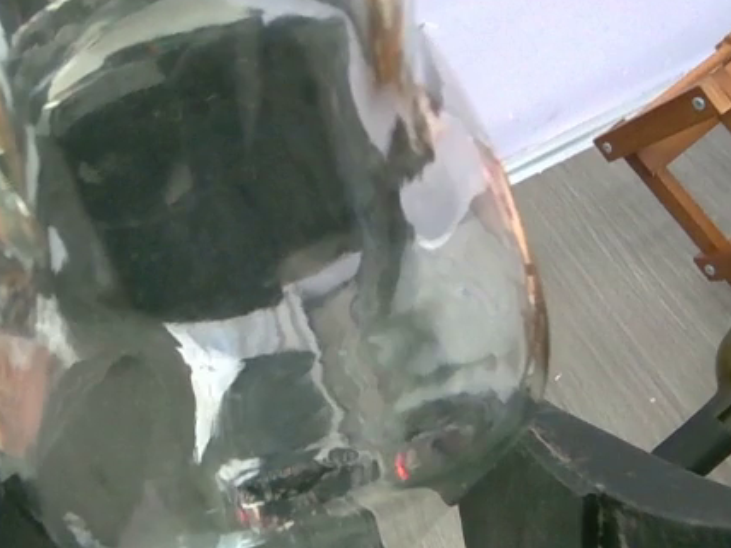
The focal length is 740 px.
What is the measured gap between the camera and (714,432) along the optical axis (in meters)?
0.433

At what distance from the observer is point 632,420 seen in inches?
21.60

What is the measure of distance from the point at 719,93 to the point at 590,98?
1.411 feet

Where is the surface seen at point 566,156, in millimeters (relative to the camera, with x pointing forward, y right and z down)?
(762, 200, -119)

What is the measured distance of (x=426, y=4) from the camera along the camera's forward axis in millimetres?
689

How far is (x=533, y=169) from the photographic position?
75.7cm

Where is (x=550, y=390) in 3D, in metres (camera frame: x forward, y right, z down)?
(0.585, 0.142, 0.090)

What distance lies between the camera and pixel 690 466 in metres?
0.428

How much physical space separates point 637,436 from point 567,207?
23.9 cm

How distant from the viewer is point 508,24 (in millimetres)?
728

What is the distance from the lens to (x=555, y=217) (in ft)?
2.300

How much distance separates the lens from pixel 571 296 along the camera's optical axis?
2.093 feet

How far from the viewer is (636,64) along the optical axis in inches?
31.68

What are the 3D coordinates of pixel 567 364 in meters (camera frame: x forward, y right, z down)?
(0.597, 0.158, 0.071)
